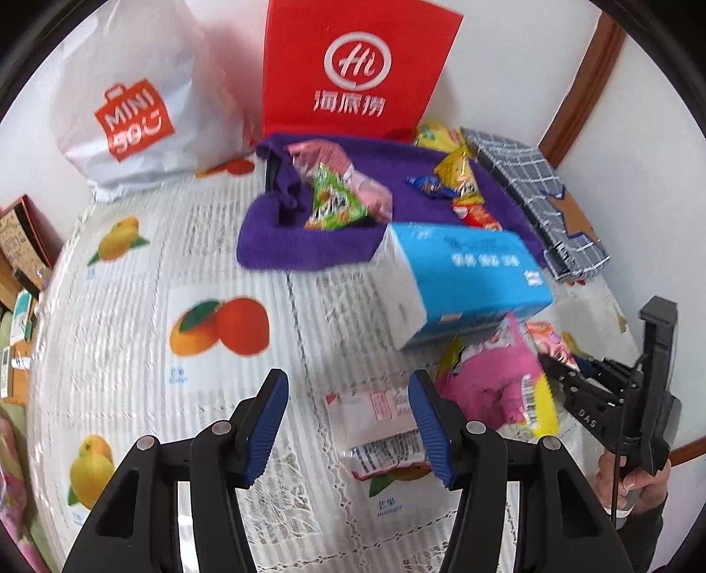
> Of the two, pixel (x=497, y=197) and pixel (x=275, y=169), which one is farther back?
pixel (x=497, y=197)
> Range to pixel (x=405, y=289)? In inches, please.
around 7.4 inches
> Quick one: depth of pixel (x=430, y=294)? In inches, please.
around 6.8 inches
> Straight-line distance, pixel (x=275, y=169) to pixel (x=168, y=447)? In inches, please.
around 11.4 inches
